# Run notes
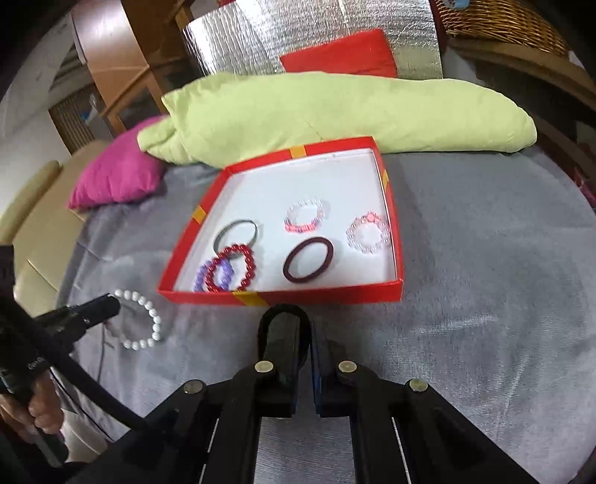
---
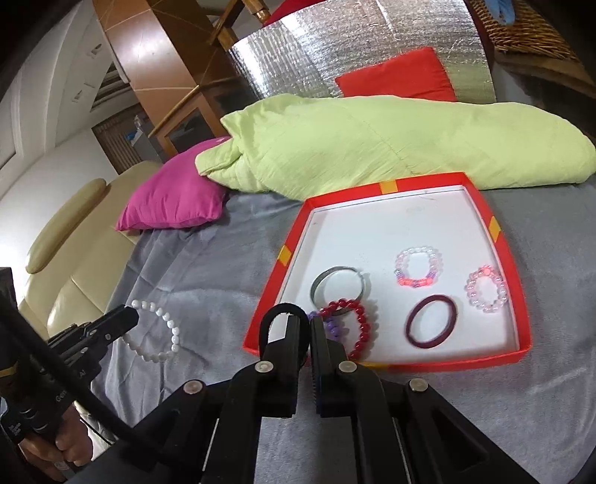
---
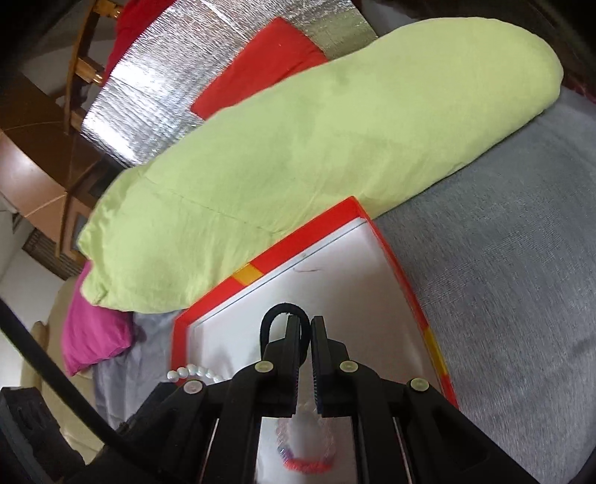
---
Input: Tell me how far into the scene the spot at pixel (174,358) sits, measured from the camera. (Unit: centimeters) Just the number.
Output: 23.3
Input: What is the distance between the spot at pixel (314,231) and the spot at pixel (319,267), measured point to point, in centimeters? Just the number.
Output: 3.0
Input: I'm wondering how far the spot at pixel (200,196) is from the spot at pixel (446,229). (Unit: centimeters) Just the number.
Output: 21.3
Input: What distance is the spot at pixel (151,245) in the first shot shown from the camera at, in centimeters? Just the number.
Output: 36.5
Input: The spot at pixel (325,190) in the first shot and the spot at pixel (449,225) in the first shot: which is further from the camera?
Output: spot at pixel (325,190) in the first shot
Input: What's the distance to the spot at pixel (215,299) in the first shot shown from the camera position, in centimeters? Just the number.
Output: 21.8
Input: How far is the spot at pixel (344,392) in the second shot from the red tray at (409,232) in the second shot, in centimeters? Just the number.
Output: 23.7
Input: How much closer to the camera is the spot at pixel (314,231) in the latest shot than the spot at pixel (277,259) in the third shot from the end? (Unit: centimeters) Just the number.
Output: 4.9
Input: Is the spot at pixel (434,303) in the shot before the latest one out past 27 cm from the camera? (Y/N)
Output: N
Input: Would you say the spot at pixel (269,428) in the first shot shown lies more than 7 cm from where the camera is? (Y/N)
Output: Y
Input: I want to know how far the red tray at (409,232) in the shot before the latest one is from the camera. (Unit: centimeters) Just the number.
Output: 26.1
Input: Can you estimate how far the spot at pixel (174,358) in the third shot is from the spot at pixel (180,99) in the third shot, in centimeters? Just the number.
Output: 75.9
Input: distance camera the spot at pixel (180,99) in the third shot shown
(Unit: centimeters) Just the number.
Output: 53.2
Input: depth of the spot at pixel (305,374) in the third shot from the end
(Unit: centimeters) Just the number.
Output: 16.2
